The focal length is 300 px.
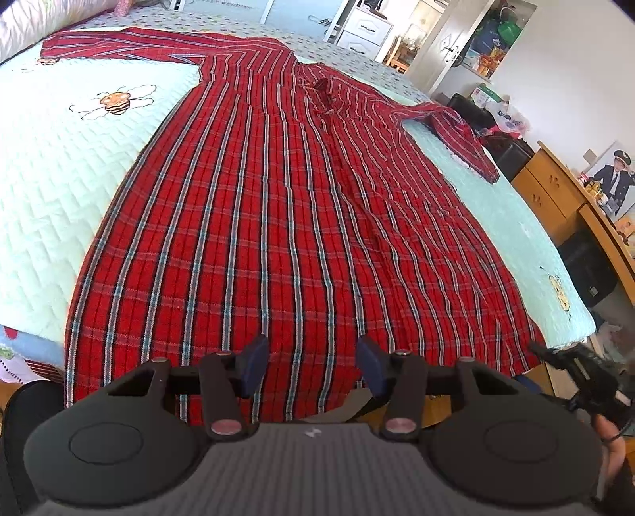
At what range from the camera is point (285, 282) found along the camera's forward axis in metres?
0.225

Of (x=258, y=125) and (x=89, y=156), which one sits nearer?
(x=89, y=156)

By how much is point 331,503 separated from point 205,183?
26.7cm

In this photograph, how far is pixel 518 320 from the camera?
0.959ft

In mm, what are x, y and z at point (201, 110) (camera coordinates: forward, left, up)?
(320, 144, 204)

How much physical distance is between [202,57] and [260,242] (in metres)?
0.488

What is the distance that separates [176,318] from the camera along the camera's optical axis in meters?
0.175

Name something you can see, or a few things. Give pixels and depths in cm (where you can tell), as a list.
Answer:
- long red plaid dress (277, 199): 27.7 cm
- pale green quilted bed (51, 166)

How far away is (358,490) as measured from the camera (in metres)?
0.041

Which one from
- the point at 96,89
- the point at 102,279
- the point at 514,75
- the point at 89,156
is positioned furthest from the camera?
the point at 514,75

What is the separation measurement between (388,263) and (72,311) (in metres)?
0.266

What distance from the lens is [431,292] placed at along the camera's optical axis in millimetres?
278

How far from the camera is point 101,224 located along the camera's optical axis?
0.180m

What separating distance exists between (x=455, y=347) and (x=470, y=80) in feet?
9.616

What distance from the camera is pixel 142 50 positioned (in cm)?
40.3

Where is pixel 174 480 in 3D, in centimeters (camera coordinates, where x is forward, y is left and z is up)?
(4.1, 2.7, -4.0)

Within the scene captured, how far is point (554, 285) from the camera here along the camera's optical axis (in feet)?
1.591

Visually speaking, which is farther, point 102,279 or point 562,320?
point 562,320
